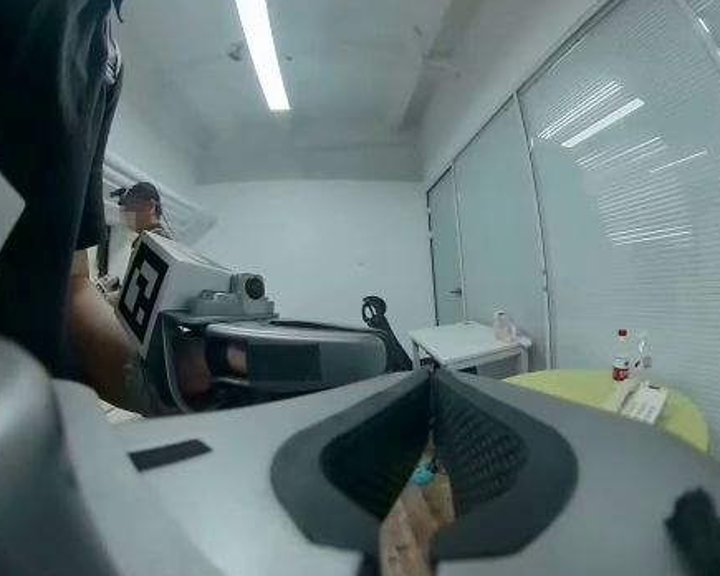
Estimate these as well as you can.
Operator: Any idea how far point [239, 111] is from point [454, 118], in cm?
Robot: Estimated: 280.9 cm.
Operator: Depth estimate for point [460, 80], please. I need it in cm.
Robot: Close to 184.5 cm.
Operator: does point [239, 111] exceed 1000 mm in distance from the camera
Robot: yes
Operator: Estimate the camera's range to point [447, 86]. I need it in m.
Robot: Estimated at 2.173 m.
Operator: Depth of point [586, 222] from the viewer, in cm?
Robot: Roughly 85.5 cm from the viewpoint.
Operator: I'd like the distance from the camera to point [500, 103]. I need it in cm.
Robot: Somewhere near 132.5 cm.
